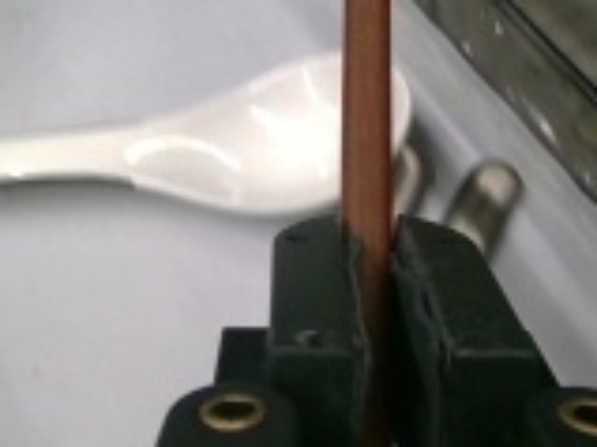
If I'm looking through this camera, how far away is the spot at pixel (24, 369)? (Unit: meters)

Approximately 0.185 m.

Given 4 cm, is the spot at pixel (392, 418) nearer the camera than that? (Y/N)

N.

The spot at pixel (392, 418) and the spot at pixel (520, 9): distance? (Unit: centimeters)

Approximately 11.9 cm.

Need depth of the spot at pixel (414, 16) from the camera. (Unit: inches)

Approximately 8.8 in.

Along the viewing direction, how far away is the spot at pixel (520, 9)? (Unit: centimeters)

Approximately 17.8 cm.

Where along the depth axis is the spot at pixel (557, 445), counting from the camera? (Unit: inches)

Approximately 2.6 in.

